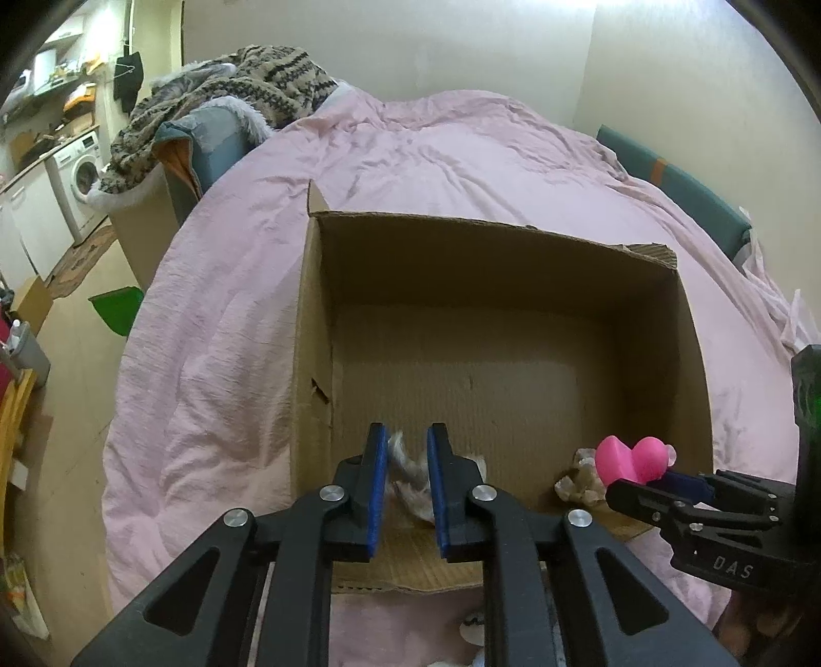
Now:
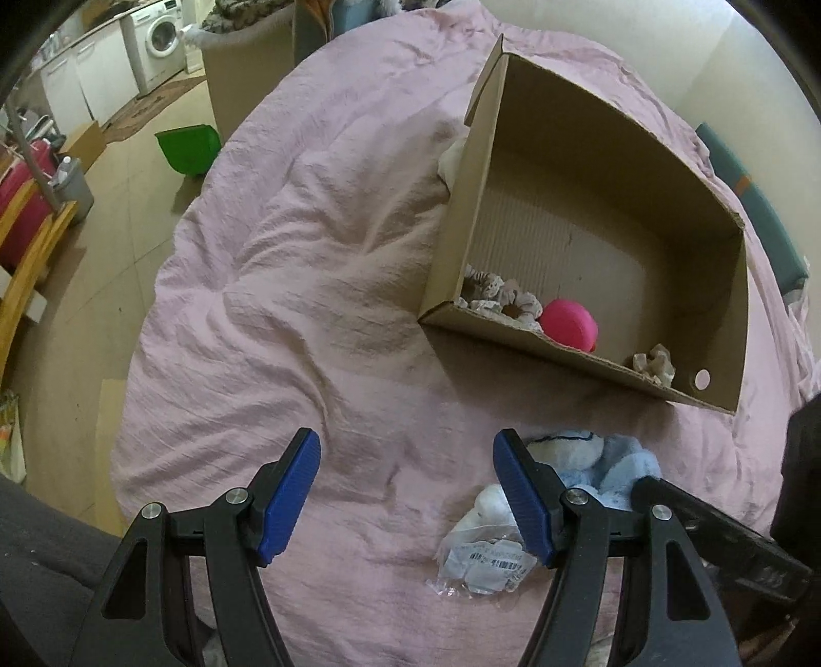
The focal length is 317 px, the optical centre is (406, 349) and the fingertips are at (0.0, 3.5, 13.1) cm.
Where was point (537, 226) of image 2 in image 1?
[429, 384]
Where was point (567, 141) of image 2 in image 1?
[435, 273]
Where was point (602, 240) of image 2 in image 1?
[512, 363]
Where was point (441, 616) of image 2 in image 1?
out of view
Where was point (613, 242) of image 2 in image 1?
[528, 357]
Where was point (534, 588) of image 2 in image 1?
out of view
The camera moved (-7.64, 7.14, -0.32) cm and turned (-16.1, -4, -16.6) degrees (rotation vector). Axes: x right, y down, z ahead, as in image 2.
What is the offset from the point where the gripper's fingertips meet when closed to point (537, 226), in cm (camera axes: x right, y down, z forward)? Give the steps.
Same point in image 1: (429, 384)
Lens distortion: too large to triangulate
Depth ≈ 23.6 cm
Right of the camera ≈ 11.0 cm
Down from the camera ≈ -10.3 cm
Offset = (right, down, depth) − fingertips = (11.0, -10.3, 23.6) − (0.0, 3.5, 13.1) = (11.0, -13.8, 10.5) cm
Would the fingertips close on that exact spot? no
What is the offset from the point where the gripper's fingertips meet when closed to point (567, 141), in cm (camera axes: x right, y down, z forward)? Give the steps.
Same point in image 1: (435, 273)
Lens distortion: too large to triangulate
Depth ≈ 19.2 cm
Right of the camera ≈ 13.1 cm
Down from the camera ≈ -16.9 cm
Offset = (right, down, depth) − fingertips = (13.1, -16.9, 19.2) − (0.0, 3.5, 13.1) = (13.1, -20.4, 6.1) cm
Would the fingertips close on that exact spot? no
